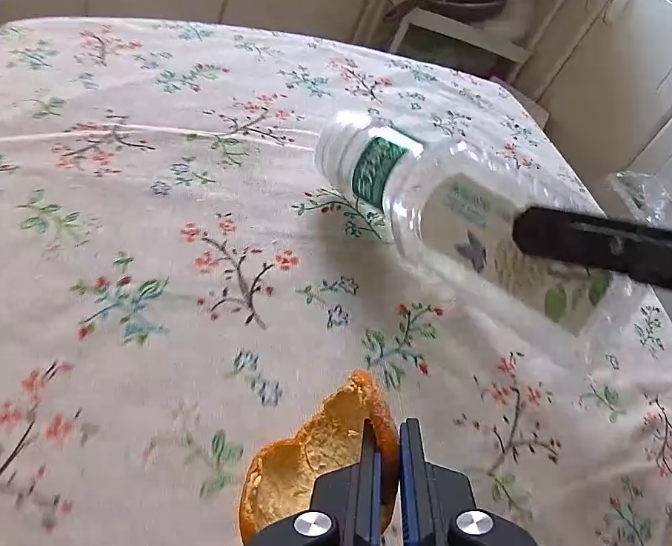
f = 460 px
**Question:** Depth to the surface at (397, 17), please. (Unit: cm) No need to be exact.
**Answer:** I'd say 85 centimeters.

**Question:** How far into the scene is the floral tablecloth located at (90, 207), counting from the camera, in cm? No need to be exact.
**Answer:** 18 centimeters, roughly.

